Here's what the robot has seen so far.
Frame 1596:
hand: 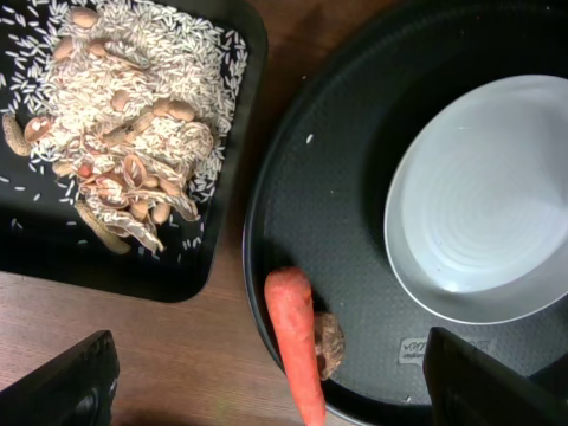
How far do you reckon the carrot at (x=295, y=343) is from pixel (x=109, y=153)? About 17.8 cm, straight-line.
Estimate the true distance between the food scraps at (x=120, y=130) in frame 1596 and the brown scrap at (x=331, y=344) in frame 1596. They're about 20.7 cm apart.
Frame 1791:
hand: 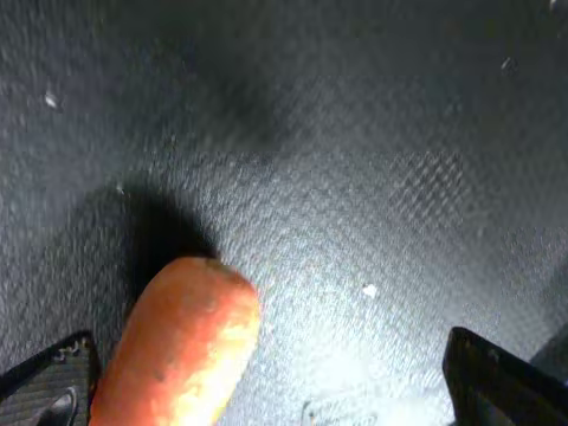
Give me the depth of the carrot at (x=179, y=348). Estimated at 8.9 cm.
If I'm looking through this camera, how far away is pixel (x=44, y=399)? Around 7.3 cm.
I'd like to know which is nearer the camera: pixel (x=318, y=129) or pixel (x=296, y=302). Pixel (x=318, y=129).
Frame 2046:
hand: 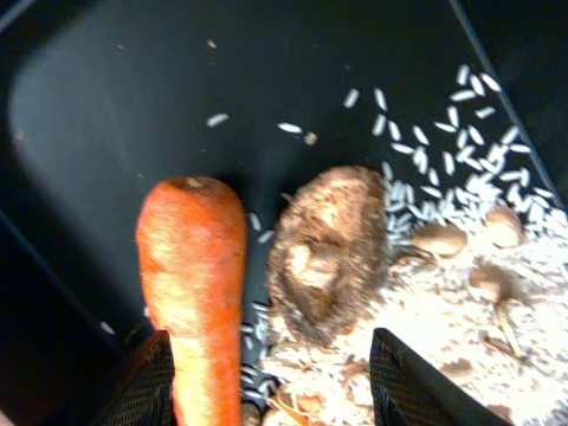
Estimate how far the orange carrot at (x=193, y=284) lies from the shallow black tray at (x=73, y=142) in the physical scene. Straight line: 6.9 cm.
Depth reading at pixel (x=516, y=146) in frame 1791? Roughly 15.0 cm from the viewpoint.
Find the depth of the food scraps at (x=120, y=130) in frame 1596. Depth: 23.4 cm.
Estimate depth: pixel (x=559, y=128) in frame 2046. Somewhere near 11.5 cm.
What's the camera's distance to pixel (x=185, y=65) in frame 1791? It's roughly 9.2 cm from the lens.
